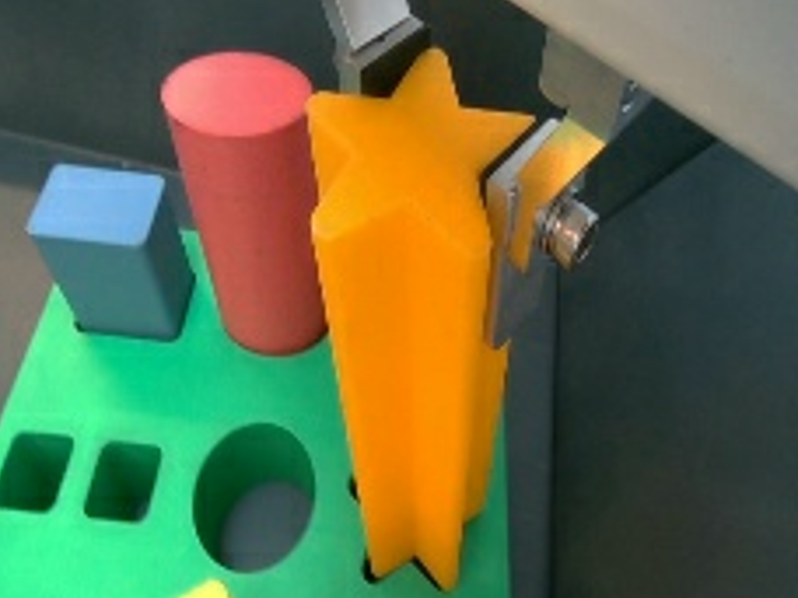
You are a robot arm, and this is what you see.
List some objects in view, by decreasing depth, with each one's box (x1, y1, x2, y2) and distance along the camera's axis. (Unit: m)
1. blue rectangular block: [28, 164, 192, 339], 0.227 m
2. red cylinder: [161, 52, 326, 353], 0.189 m
3. yellow block: [308, 49, 532, 588], 0.123 m

